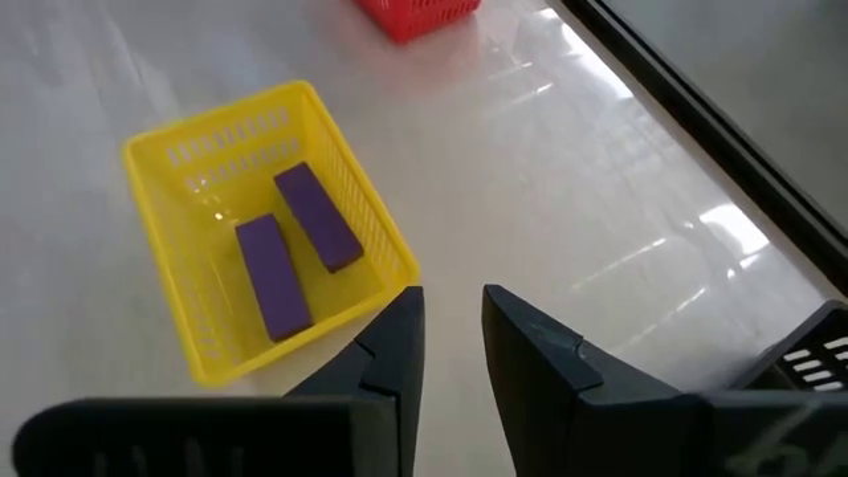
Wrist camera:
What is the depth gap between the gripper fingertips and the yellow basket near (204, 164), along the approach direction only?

approximately 17.1cm

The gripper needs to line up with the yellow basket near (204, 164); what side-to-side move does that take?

left: 14.6cm

